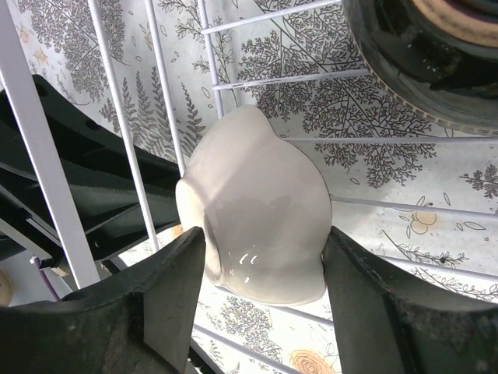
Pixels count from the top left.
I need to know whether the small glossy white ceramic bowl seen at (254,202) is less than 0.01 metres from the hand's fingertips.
no
